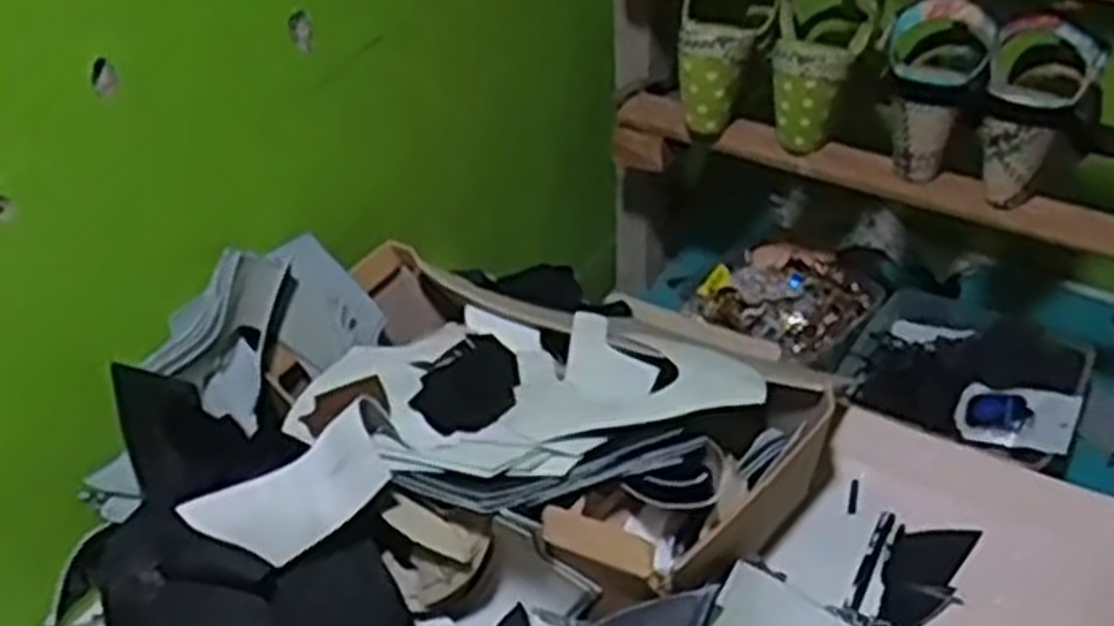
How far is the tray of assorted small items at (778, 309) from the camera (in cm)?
109.3
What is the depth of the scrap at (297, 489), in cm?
61.4
